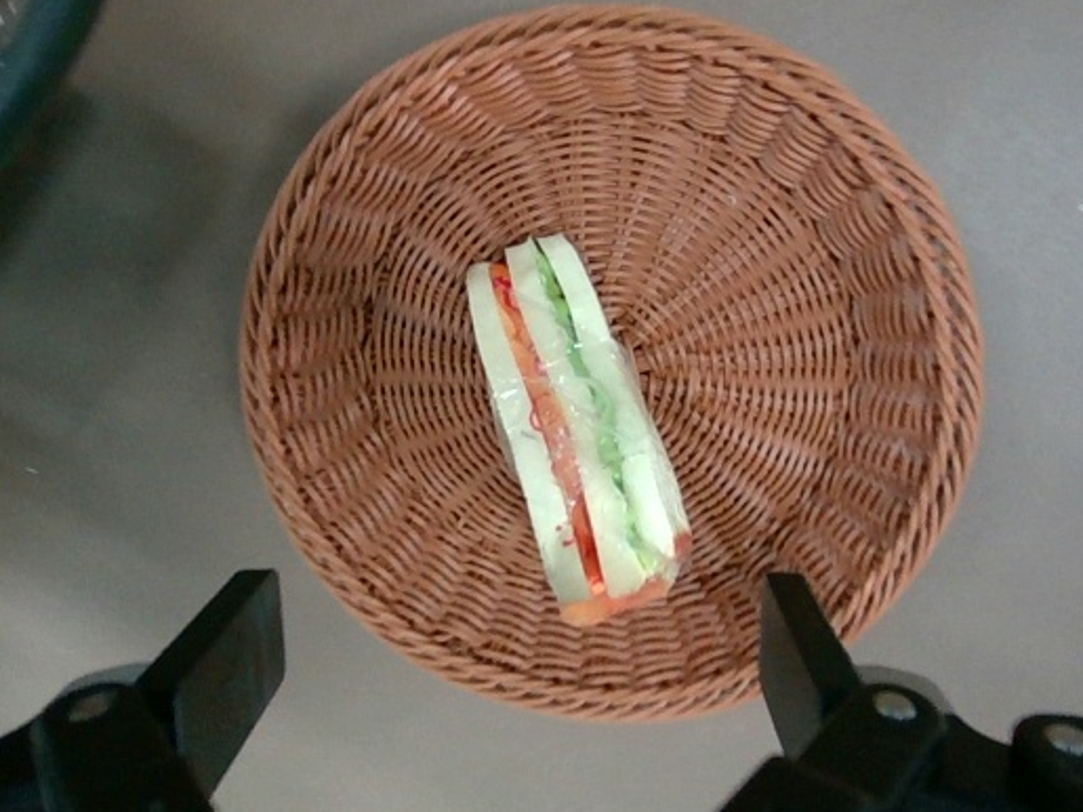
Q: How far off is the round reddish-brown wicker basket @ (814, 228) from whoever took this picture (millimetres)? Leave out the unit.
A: 344
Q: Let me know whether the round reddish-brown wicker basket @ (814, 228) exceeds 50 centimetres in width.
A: No
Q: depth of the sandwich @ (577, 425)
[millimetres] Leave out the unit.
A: 282
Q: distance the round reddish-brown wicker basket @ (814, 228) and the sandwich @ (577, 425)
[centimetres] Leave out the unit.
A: 13.9
